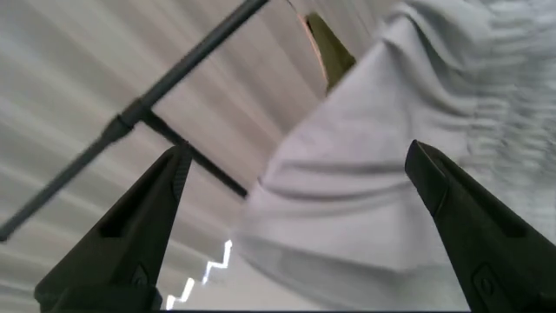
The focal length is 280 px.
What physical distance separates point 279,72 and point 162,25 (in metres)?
0.50

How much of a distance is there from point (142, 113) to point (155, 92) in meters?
0.04

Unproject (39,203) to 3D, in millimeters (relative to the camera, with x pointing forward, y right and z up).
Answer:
(532, -455, -87)

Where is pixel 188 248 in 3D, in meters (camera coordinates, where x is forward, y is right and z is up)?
(1.581, -0.493, -0.511)

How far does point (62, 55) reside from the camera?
89.9 centimetres

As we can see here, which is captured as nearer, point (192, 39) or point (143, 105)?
point (143, 105)

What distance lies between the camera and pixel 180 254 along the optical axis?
158.1 centimetres

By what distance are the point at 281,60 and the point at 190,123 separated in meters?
0.48

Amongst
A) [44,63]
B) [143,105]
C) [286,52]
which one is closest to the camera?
[143,105]

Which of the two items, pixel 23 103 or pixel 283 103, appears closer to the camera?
pixel 23 103

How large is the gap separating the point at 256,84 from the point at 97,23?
60.5 centimetres

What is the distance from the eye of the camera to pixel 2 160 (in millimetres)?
975

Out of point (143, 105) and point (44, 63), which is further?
point (44, 63)

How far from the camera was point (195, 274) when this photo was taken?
1.70 metres

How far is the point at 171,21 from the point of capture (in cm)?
97.8

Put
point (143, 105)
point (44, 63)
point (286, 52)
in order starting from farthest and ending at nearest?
point (286, 52) → point (44, 63) → point (143, 105)

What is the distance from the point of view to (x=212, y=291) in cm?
163.9

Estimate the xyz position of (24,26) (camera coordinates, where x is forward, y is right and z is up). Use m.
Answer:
(0.828, -0.751, 0.392)

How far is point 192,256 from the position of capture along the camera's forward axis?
162.0cm

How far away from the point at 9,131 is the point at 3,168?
0.15 m

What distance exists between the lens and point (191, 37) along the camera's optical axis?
40.63 inches

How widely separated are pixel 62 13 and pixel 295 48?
32.31 inches

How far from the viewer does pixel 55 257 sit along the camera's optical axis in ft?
4.18
